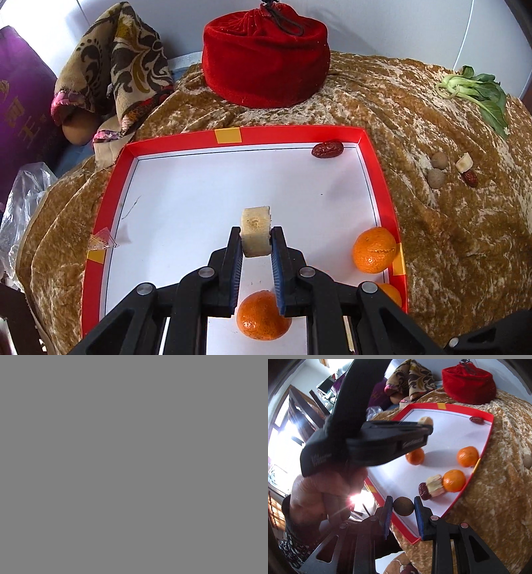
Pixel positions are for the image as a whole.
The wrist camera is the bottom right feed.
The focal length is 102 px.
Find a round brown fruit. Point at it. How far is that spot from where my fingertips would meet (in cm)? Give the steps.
Where the fingertips would meet: at (403, 500), depth ≈ 12.9 cm
Round brown fruit: at (403, 506), depth ≈ 10.9 cm
Ahead = object depth - fingertip depth = 10.9 - 12.9 = -2.0 cm
Right of the fingertips ≈ 0.1 cm
Down from the fingertips ≈ 0.2 cm
Total distance = sqrt(ahead^2 + right^2 + down^2) = sqrt((-2.0)^2 + 0.1^2 + 0.2^2) = 2.0 cm
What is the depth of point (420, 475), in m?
0.18
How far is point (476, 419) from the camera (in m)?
0.14
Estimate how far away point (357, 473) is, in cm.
10.8
